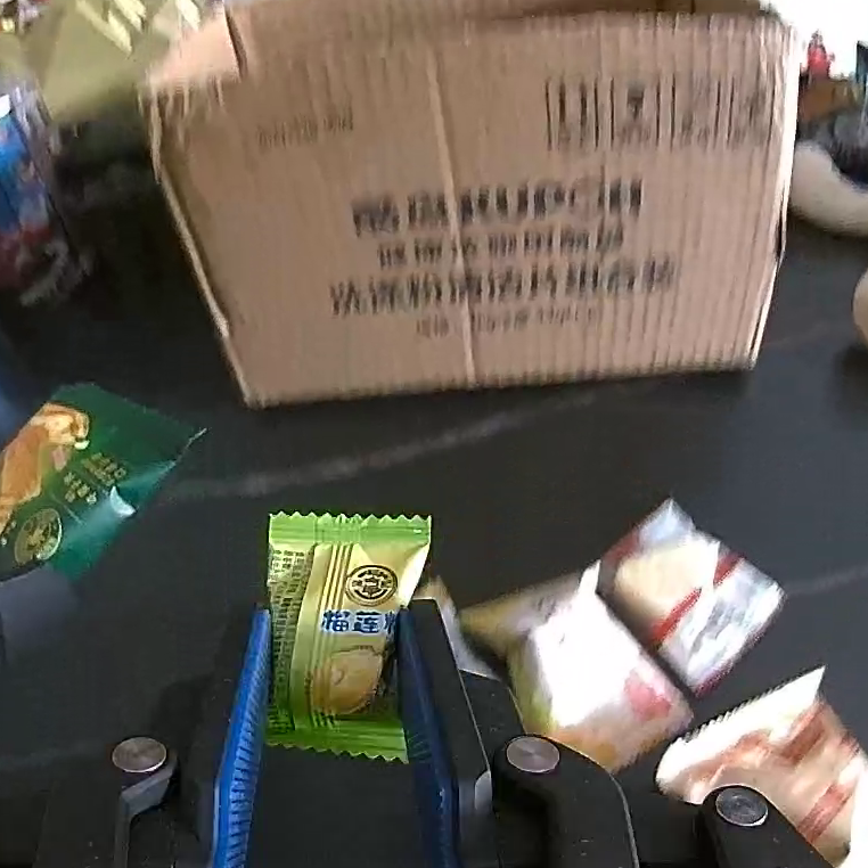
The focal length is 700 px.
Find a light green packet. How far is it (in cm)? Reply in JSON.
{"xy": [337, 575], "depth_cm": 12.5}
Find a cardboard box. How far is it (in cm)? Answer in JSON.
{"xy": [522, 170], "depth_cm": 21.9}
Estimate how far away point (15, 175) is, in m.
0.372
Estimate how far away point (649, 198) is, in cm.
21.9
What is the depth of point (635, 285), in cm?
24.7
